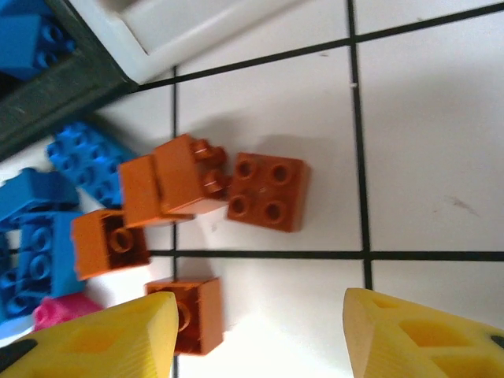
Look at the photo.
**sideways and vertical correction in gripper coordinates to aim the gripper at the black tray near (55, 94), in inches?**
4.1 in left, then 1.8 in up.

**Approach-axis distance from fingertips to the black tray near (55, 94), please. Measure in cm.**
9.8 cm.

